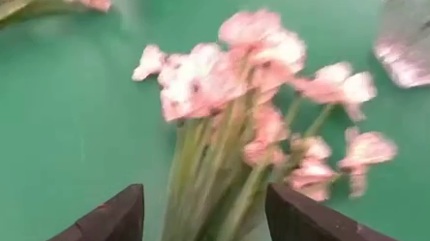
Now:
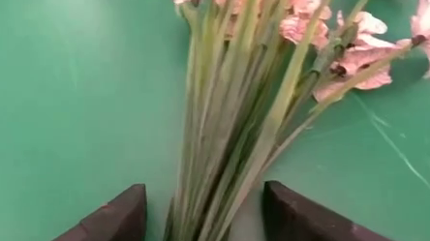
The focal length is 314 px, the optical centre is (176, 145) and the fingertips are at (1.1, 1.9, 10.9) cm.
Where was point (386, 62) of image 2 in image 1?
[324, 183]
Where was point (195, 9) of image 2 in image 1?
[180, 127]
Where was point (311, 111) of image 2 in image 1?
[257, 222]
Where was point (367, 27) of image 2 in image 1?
[314, 152]
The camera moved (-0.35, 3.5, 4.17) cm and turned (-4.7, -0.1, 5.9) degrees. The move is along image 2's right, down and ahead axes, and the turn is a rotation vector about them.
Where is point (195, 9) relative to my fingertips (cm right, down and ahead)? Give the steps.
Match in image 1: (180, 127)
Lens distortion: small
Corrected for the turn = (180, 127) rotated by (4.7, 0.1, -5.9) degrees = (177, 101)
Shift in y = 101 - 9 = 92 px
Pixels from centre = 101 - 145 = -44 px
Depth = (focal length * move down - pixels from centre * move ahead) / shift = (314 * 3.5 - (-44) * 4.17) / 92 = (1099 - (-183.48)) / 92 = 1282.48 / 92 = 13.9 cm
Right of the camera = (x - centre x) * depth / focal length = (195 - 176) * 13.9 / 314 = 0.8 cm
Down from the camera = (y - centre y) * depth / focal length = (9 - 145) * 13.9 / 314 = -6.0 cm
Offset = (right, down, depth) - fingertips = (0.8, -6.0, 13.9) - (1.1, 1.9, 10.9) = (-0.3, -7.9, 3.0) cm
Between the fingers? no
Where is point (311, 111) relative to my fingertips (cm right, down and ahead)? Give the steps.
Match in image 1: (257, 222)
Lens distortion: small
Corrected for the turn = (257, 222) rotated by (4.7, 0.1, -5.9) degrees = (262, 187)
Shift in y = 187 - 111 = 76 px
Pixels from centre = 187 - 145 = 42 px
Depth = (focal length * move down - pixels from centre * move ahead) / shift = (314 * 3.5 - 42 * 4.17) / 76 = (1099 - 175.14) / 76 = 923.86 / 76 = 12.2 cm
Right of the camera = (x - centre x) * depth / focal length = (311 - 176) * 12.2 / 314 = 5.2 cm
Down from the camera = (y - centre y) * depth / focal length = (111 - 145) * 12.2 / 314 = -1.3 cm
Offset = (right, down, depth) - fingertips = (5.2, -1.3, 12.2) - (1.1, 1.9, 10.9) = (4.1, -3.2, 1.3) cm
Between the fingers? no
